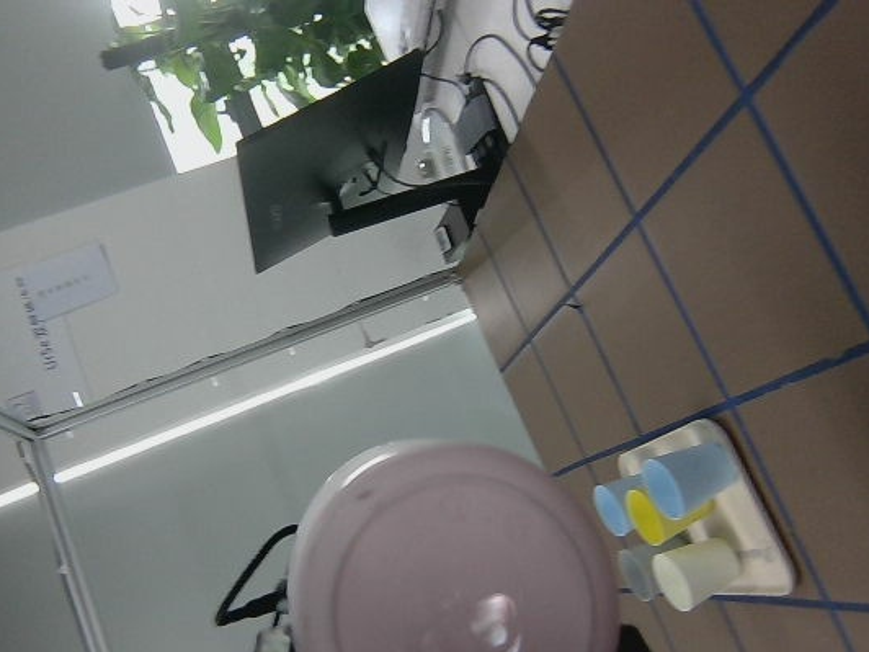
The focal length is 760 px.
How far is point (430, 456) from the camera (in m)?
0.146
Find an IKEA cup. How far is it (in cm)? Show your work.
Location: (686, 477)
Endpoints: (650, 496), (727, 453)
Size in the image = √((727 - 650)² + (496 - 453)²) = 88 px
Physical size ≈ 10.2 cm
Distance = focal length × physical size / size in the image = 760 × 10.2 / 88 = 88.1 cm
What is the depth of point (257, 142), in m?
1.101
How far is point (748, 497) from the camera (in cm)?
87.6
